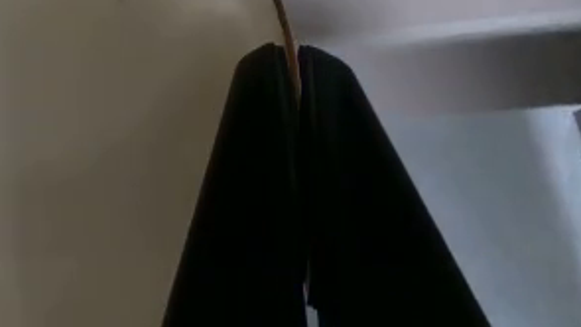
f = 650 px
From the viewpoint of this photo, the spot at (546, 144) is 24.2 in away.
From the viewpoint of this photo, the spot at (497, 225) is 24.4 in away.
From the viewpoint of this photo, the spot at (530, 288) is 24.4 in away.
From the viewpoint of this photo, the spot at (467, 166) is 24.4 in away.
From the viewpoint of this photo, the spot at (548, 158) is 24.2 in away.
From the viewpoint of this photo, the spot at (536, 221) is 24.3 in away.
